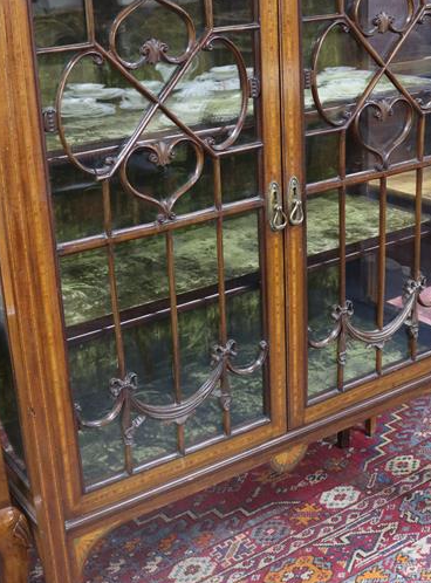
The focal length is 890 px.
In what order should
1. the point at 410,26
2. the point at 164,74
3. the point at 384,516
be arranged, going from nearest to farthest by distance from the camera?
the point at 164,74 → the point at 410,26 → the point at 384,516

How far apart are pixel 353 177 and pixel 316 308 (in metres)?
0.29

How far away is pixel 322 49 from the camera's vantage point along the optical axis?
5.51 ft

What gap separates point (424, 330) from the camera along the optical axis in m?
2.08

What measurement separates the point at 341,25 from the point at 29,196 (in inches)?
27.5

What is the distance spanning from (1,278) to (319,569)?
1.09 m

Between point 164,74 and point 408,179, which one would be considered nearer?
point 164,74

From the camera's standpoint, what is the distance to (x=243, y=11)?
1.55m

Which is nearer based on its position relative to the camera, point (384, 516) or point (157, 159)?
point (157, 159)

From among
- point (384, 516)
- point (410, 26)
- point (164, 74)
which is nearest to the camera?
point (164, 74)

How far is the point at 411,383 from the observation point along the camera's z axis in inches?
81.7

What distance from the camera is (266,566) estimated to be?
2096 millimetres

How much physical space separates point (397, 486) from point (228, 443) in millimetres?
775

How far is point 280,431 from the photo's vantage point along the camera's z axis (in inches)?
73.2

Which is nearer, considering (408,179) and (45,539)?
(45,539)

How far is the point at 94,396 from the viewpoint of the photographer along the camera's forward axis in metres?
1.61

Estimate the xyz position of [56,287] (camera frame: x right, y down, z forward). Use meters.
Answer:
(-0.26, -0.01, 1.47)

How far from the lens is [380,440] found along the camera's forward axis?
260cm

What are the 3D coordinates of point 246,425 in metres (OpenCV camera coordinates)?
(0.06, 0.27, 1.81)

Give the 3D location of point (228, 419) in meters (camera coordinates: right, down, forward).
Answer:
(0.03, 0.26, 1.78)

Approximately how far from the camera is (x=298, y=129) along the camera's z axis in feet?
5.49

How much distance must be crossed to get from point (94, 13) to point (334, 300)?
31.9 inches

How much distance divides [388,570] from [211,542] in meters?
0.43
